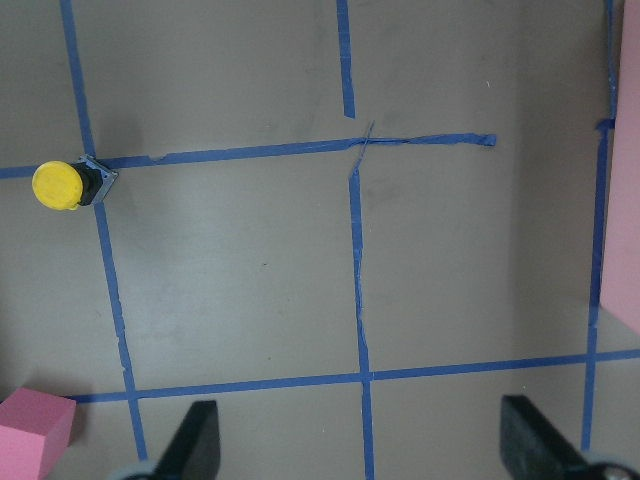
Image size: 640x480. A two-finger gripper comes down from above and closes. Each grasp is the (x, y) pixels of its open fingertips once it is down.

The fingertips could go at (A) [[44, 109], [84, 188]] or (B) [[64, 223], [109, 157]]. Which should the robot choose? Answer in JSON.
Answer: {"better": "B", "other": "finger_hits_object"}

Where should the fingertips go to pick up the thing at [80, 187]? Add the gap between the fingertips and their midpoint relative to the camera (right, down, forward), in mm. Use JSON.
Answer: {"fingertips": [[65, 147], [84, 217]], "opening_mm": 60, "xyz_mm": [-207, -49, 390]}

